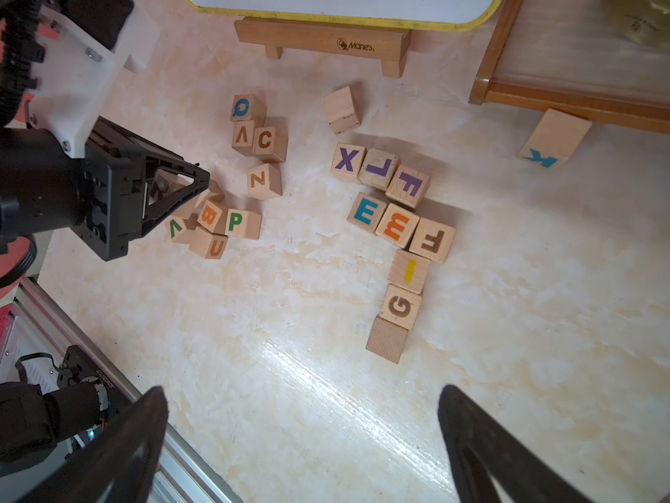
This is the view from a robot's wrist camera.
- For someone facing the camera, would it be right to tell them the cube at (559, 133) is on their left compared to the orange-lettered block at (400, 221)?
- Yes.
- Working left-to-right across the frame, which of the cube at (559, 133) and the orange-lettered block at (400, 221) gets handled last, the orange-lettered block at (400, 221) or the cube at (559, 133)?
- The cube.
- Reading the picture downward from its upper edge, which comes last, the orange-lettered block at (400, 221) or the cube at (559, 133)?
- The orange-lettered block.
